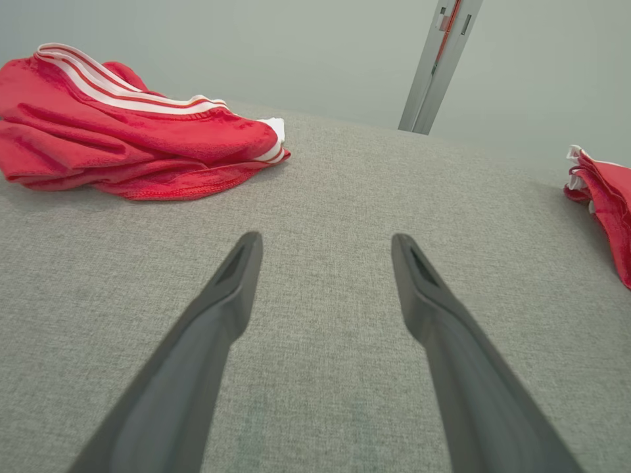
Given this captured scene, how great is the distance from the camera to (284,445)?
0.485ft

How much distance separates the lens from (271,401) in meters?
0.159

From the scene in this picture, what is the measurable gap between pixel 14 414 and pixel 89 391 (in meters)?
0.031

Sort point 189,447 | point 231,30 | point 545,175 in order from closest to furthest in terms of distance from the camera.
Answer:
point 189,447 → point 545,175 → point 231,30

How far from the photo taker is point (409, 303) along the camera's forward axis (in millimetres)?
85

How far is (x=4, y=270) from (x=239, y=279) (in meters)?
0.191

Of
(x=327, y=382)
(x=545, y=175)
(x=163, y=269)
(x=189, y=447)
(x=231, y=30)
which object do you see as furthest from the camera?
(x=231, y=30)

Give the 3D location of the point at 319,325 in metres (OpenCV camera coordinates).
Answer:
(0.003, 0.051, 0.188)

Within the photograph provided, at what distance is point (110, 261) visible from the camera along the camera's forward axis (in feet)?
0.647

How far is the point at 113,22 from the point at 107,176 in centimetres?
62.7

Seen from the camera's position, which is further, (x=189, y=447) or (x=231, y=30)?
(x=231, y=30)

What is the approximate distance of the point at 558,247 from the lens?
269 mm

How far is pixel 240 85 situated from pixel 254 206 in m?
0.559

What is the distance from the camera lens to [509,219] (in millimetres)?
288

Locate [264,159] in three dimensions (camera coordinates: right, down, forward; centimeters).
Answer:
(-4.3, -6.5, 26.8)

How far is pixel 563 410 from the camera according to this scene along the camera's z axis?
17.4 centimetres

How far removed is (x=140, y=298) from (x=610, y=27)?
89.6 centimetres

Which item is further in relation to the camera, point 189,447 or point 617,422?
point 617,422

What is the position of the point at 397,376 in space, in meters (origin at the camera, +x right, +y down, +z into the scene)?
(0.044, 0.076, 0.175)

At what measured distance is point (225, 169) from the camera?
0.252 m

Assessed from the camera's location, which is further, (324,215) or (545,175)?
(545,175)

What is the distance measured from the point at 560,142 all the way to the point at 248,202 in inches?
32.38

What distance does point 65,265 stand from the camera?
0.191 metres
